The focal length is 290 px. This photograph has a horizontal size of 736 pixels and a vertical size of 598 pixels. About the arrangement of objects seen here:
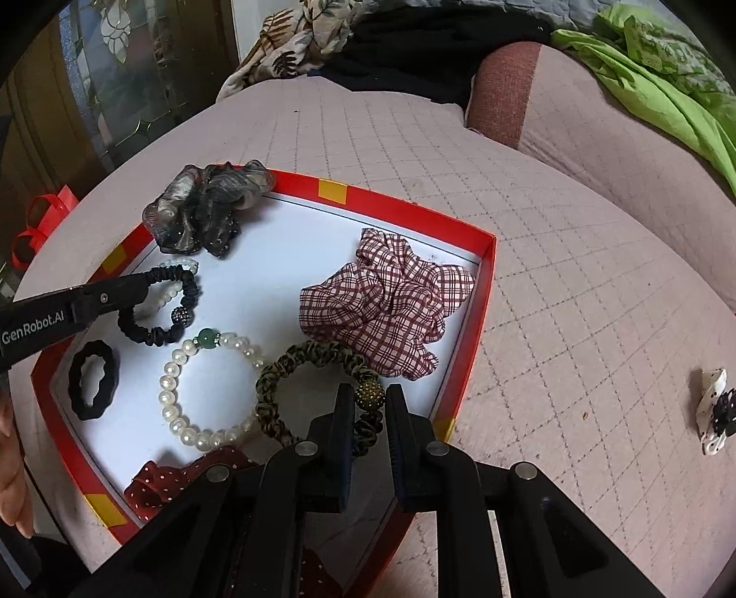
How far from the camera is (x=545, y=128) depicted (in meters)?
0.332

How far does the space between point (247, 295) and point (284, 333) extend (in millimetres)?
40

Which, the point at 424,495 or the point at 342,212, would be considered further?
the point at 342,212

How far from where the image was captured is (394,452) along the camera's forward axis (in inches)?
3.06

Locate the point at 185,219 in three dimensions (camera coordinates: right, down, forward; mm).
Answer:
(-129, -59, 170)

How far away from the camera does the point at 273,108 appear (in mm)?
404

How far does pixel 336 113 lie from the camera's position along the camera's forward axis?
1.214 ft

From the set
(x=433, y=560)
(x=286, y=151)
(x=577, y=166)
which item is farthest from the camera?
(x=577, y=166)

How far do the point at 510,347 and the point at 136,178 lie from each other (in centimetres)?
52.1

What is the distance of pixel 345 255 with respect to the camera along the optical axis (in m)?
0.193

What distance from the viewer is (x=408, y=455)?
0.243 ft

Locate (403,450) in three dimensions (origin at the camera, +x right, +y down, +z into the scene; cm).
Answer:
(1.1, 4.4, 7.6)

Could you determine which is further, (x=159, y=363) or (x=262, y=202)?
(x=262, y=202)

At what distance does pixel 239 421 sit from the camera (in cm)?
12.5

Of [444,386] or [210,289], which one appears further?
[210,289]

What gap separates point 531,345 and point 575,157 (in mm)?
379

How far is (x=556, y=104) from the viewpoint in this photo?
0.979 feet

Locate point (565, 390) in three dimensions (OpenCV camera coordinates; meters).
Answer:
(0.128, 0.057, 0.147)

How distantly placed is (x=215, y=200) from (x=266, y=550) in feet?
0.610

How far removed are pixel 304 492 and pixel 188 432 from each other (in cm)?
9.5

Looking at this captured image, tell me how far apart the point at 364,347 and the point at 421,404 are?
0.042m

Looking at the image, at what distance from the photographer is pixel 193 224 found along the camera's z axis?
0.174m

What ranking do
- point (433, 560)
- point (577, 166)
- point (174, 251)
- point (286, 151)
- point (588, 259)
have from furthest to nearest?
1. point (577, 166)
2. point (286, 151)
3. point (588, 259)
4. point (174, 251)
5. point (433, 560)
